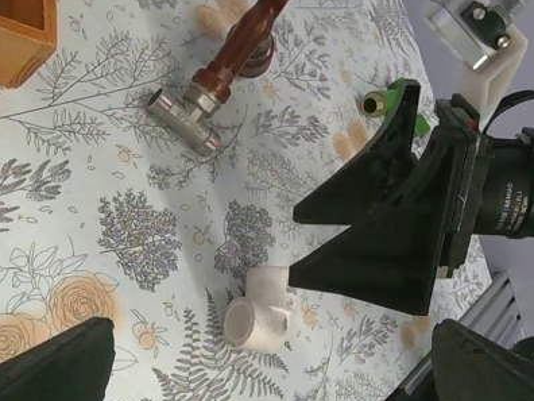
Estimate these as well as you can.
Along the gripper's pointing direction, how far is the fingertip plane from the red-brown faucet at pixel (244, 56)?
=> I'd say 25.3 centimeters.
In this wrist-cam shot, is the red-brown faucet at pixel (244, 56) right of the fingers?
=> No.
